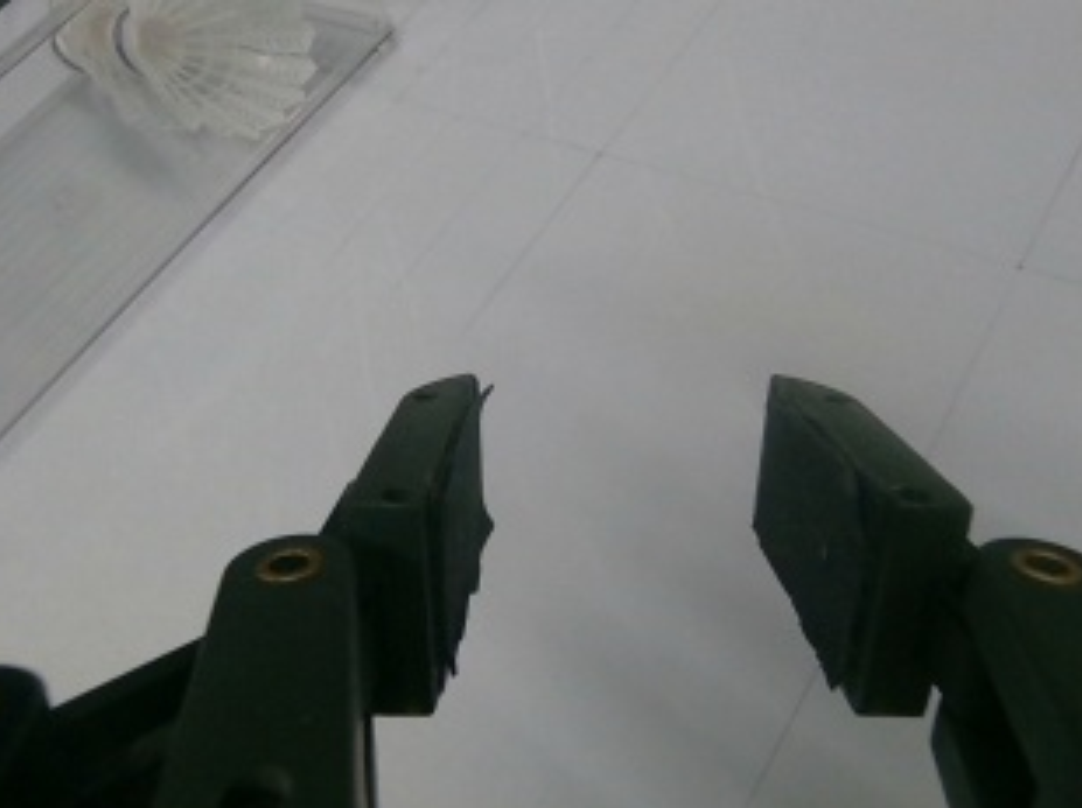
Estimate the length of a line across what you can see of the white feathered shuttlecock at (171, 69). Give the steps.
Actual size ≈ 8.5 cm
Opposite edges: (85, 69), (313, 69)
Size in the image = 313 - 85 = 228 px
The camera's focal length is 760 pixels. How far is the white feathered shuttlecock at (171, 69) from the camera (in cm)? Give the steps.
Distance = focal length · actual size / size in the image = 760 · 8.5 / 228 = 28.3 cm
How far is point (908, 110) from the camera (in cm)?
21.3
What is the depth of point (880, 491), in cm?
7.4
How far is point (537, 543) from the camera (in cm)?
17.6
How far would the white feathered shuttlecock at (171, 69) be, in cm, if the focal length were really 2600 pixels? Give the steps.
Distance = focal length · actual size / size in the image = 2600 · 8.5 / 228 = 96.9 cm
